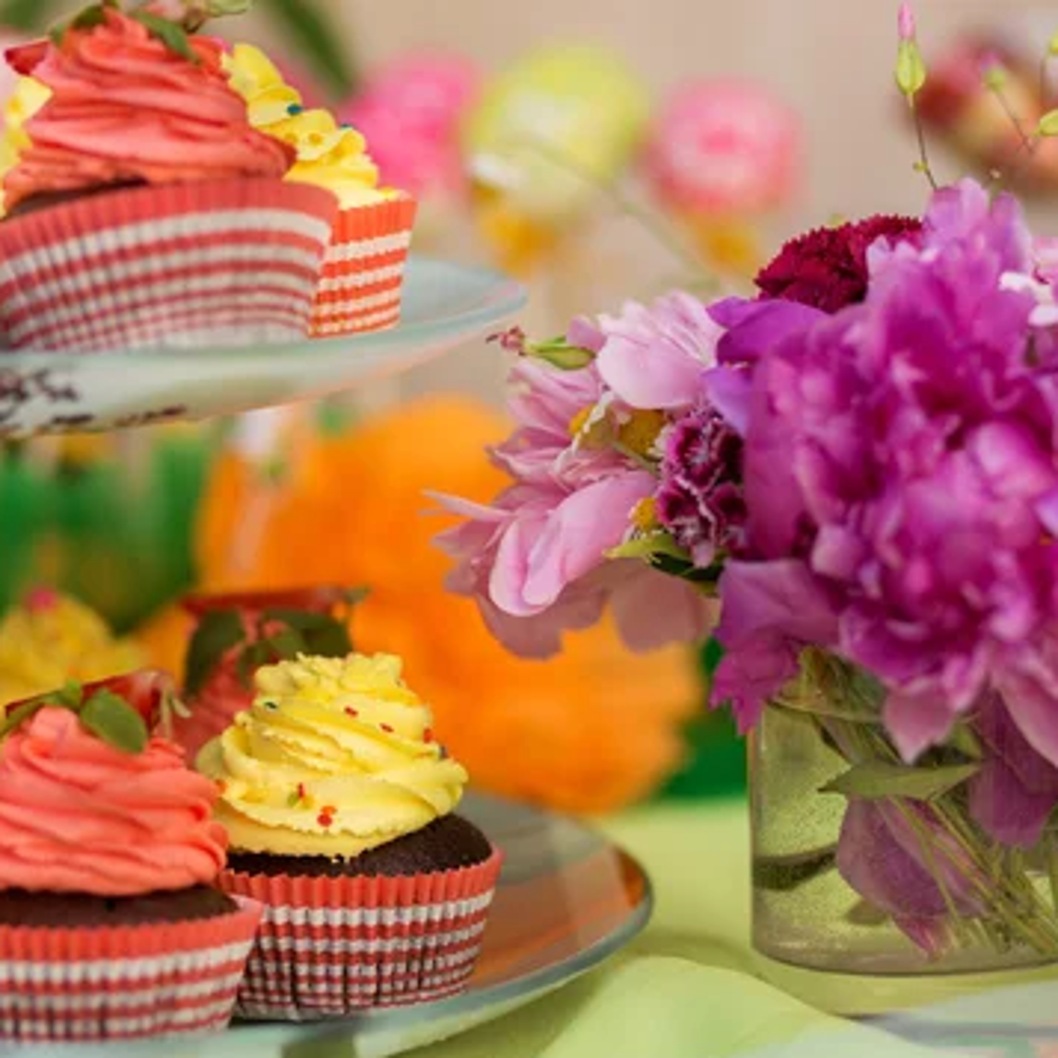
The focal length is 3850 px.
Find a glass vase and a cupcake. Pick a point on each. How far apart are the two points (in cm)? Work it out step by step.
Glass vase: pixel (943, 875), depth ≈ 83.2 cm
Cupcake: pixel (81, 884), depth ≈ 78.6 cm
Gap in the image plane ≈ 18.4 cm
Depth gap = 83.2 − 78.6 = 4.6 cm
Total distance = √(gap in the image plane² + depth gap²) = √(18.4² + 4.6²) = 19.0 cm
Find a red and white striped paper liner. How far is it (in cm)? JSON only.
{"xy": [75, 976], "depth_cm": 78.2}
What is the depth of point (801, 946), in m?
0.86
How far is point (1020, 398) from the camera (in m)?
0.75
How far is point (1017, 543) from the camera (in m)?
0.75
